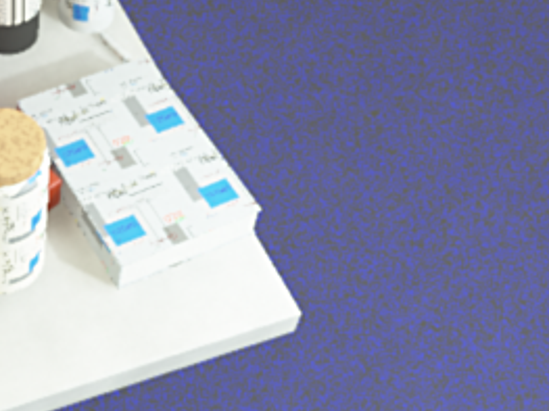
Which lies at a shorter distance from the camera: the jar @ [1, 199] or pixel [191, 197]?
Options: the jar @ [1, 199] | pixel [191, 197]
the jar @ [1, 199]
how far away is the book @ [138, 172] from the camera in this shot
Options: 98.4 cm | 45.5 cm | 66.9 cm
98.4 cm
Need to know if pixel [109, 397] is further from the camera than pixel [82, 94].
Options: Yes | No
Yes
Please tell me the depth of pixel [36, 263] as seen from the camera.
Options: 92.1 cm | 439.8 cm | 155.1 cm | 261.2 cm
92.1 cm
Please determine whether pixel [1, 155] is closer to the camera than pixel [408, 42].
Options: No | Yes
Yes
Estimate the real-world distance between the jar @ [1, 199] and the book @ [138, 172].
Options: 17.9 cm | 8.4 cm | 38.1 cm | 80.8 cm
17.9 cm
From the camera, how far is pixel [3, 291]?
Options: 160.8 cm | 281.2 cm | 91.9 cm | 491.8 cm
91.9 cm
